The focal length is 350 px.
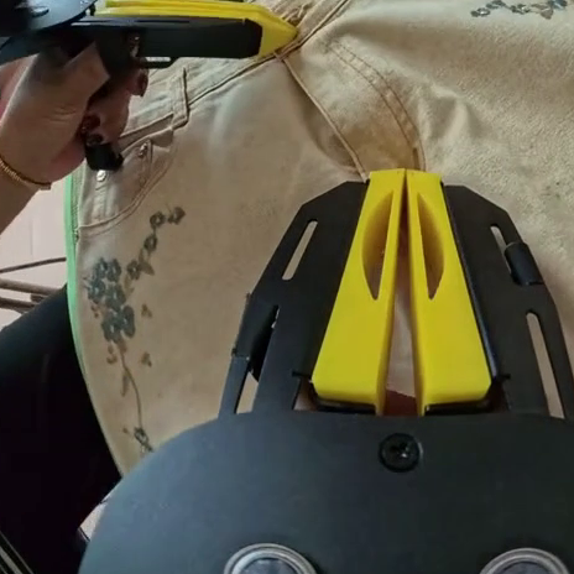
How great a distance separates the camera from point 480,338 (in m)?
0.066

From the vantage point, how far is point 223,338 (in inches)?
8.68

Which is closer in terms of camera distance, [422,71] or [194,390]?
[422,71]

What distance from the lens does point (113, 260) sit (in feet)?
0.874

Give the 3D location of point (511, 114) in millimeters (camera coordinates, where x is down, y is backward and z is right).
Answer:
(-84, -132, 111)

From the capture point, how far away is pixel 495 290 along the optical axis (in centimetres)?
7.0

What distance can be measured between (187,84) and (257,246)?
15.1 centimetres

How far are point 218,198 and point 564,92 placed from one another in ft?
0.702

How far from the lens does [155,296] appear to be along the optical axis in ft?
0.807

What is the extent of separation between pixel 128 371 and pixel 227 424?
236mm

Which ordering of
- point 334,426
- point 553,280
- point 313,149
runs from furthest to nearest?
point 313,149 → point 553,280 → point 334,426

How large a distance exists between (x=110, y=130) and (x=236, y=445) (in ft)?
0.783

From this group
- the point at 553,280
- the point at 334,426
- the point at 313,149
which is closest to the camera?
the point at 334,426

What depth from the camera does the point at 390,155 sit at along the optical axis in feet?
0.546

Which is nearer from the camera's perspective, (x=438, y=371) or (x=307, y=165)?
(x=438, y=371)

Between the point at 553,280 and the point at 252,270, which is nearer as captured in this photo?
the point at 553,280

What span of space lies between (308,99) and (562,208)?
15.9 cm

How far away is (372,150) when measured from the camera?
0.170 metres

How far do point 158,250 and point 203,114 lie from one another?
0.100m

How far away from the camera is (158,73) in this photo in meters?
0.263

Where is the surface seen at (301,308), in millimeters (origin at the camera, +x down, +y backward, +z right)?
(5, -81, 3)

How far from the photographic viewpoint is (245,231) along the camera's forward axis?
0.691 ft

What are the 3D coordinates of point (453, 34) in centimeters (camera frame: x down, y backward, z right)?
(-14.1, -14.2, 8.7)
